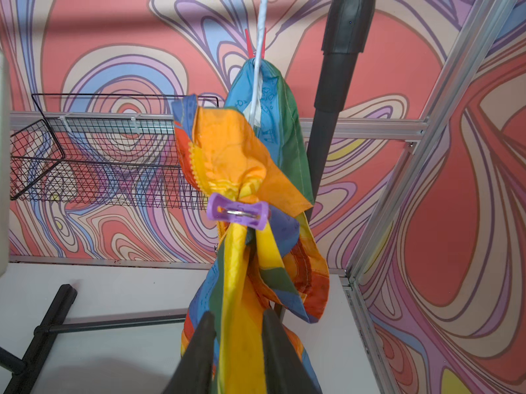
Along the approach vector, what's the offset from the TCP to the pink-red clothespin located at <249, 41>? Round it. 16 in.
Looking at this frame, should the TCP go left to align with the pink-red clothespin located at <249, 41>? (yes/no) No.
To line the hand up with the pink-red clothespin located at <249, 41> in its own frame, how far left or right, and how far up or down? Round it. Right: 1 in, then up: 6 in.
